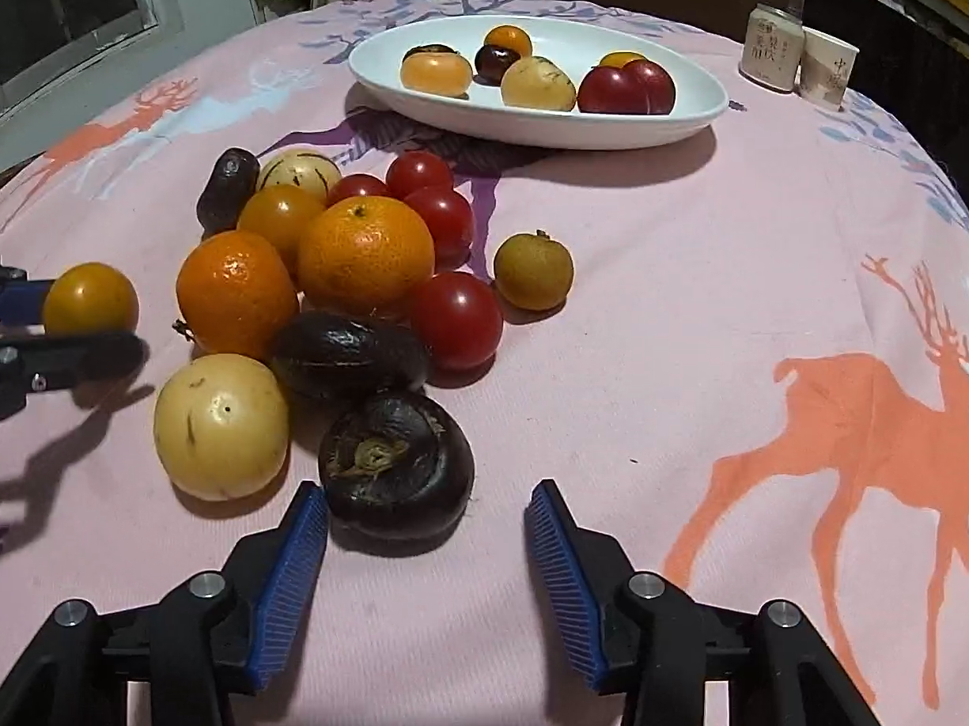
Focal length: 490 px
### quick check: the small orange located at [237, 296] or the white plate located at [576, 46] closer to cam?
the small orange

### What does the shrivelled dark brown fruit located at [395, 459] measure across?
0.039 metres

